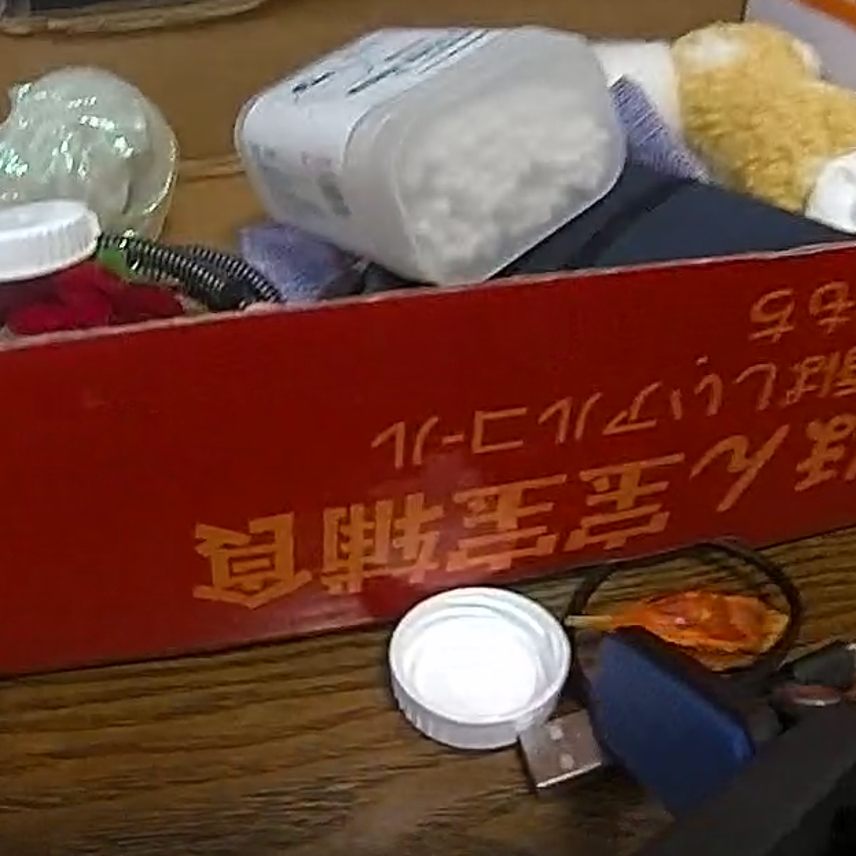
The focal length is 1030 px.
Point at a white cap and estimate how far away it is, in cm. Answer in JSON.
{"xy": [477, 665], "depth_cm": 16.5}
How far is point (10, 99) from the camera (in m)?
0.31
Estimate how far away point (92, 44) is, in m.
0.34
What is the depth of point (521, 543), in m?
0.18
